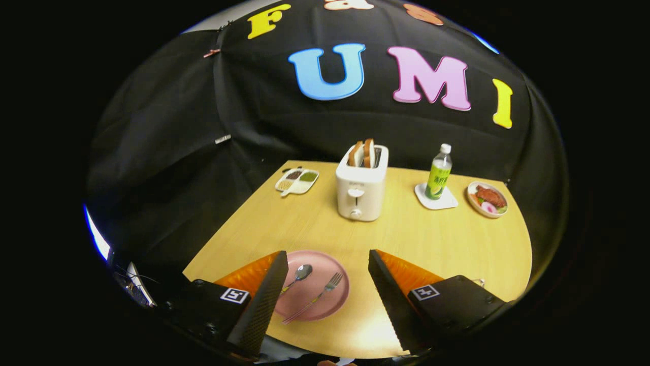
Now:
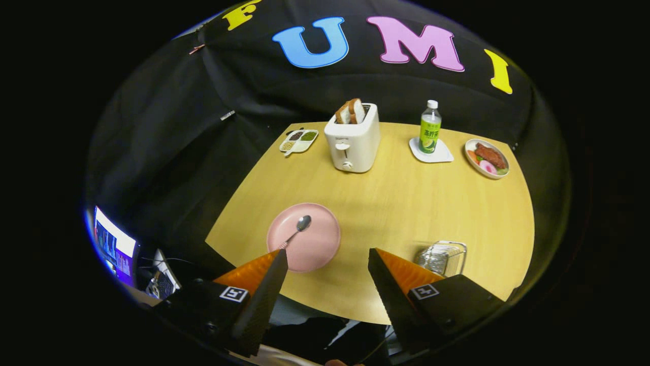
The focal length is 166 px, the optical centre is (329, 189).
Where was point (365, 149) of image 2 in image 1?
[378, 196]
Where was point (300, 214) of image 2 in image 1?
[300, 262]
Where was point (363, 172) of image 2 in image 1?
[371, 221]
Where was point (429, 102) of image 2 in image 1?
[443, 147]
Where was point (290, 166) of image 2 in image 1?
[287, 208]
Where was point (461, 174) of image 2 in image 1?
[465, 218]
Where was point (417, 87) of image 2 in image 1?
[423, 128]
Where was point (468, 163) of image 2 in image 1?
[471, 206]
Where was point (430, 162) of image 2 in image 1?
[436, 209]
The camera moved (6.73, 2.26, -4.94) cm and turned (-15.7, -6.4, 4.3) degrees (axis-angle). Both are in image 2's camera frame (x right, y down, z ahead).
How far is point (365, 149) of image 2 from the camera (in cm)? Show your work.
Same point in image 1: (378, 196)
Lens distortion: too large to triangulate
Depth: about 42.6 cm
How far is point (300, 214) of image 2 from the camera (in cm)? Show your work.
Same point in image 1: (300, 262)
Lens distortion: too large to triangulate
Depth: about 45.0 cm
